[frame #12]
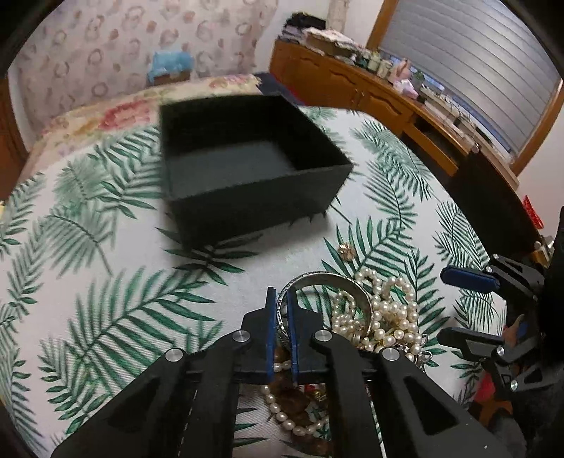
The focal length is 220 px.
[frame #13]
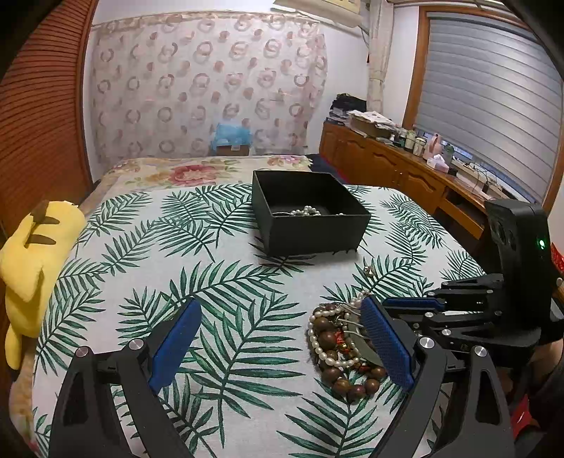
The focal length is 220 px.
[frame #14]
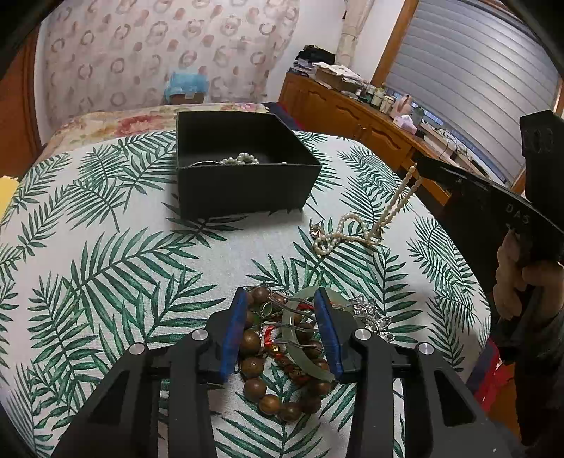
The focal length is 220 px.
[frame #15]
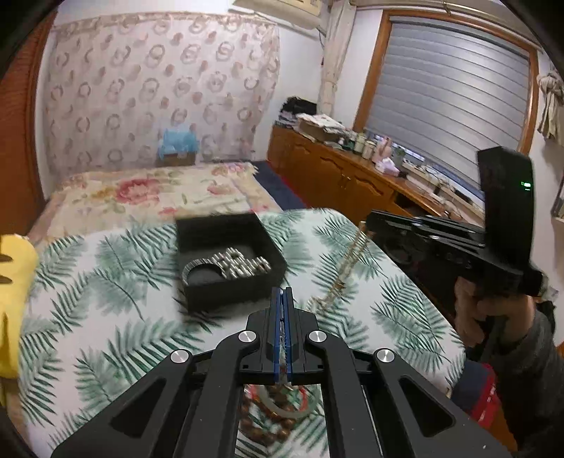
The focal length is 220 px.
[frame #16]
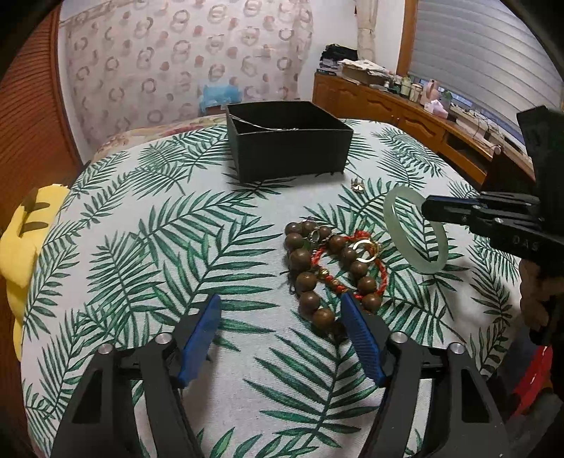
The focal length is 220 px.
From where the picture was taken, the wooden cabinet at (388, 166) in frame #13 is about 144.3 cm away.
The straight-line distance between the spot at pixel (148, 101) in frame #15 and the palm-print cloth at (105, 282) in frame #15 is 191.3 cm.
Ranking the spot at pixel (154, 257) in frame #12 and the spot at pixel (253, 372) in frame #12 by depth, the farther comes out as the spot at pixel (154, 257) in frame #12.
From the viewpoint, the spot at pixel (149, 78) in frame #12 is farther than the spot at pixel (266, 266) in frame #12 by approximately 96.8 cm.
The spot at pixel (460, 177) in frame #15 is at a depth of 115.3 cm.
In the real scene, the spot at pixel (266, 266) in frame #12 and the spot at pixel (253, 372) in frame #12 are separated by 9.5 cm, point to point.
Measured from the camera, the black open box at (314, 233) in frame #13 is 24.5 cm away.
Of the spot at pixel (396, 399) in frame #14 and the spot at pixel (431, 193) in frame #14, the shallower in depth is the spot at pixel (396, 399) in frame #14.
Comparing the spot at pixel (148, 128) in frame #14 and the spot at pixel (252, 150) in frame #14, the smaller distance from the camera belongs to the spot at pixel (252, 150) in frame #14.
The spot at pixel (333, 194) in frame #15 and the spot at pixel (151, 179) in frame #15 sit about 128.5 cm from each other.
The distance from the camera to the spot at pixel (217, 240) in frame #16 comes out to 17.3 cm.
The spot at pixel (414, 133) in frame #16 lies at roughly 109.7 cm from the camera.
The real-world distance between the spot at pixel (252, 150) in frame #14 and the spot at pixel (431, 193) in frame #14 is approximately 116.2 cm.
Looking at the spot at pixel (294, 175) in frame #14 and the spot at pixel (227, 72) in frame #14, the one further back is the spot at pixel (227, 72) in frame #14.
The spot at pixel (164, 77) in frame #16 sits 128.4 cm from the camera.
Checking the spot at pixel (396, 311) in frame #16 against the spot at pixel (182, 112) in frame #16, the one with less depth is the spot at pixel (396, 311) in frame #16.
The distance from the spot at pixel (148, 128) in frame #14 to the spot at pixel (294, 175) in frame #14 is 101.1 cm.
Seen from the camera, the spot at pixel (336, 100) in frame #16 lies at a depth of 166.6 cm.
